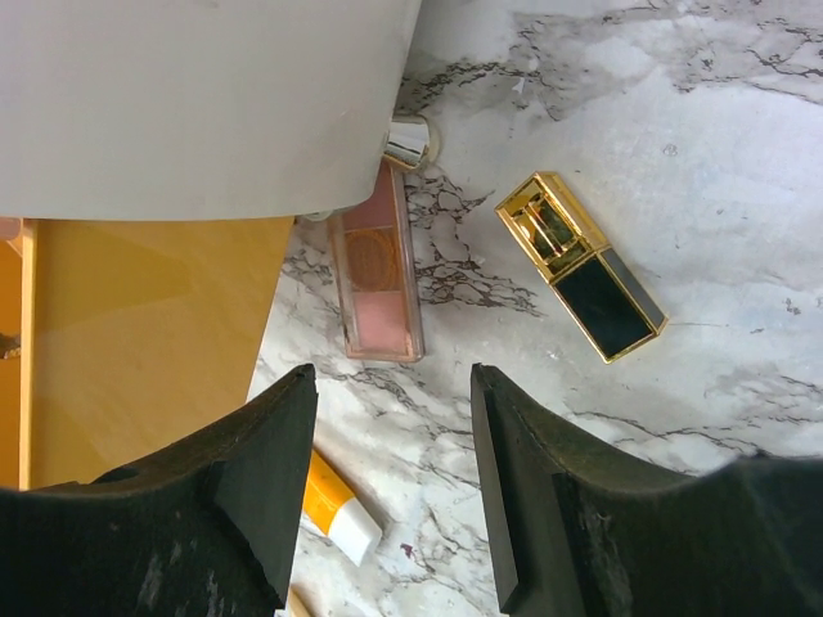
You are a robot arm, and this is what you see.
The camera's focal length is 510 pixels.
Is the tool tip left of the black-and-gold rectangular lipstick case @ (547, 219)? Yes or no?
Yes
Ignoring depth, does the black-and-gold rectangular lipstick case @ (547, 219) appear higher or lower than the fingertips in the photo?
Higher
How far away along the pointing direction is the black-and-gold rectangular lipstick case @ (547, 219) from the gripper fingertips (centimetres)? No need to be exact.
7 cm
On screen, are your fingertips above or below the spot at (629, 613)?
Above
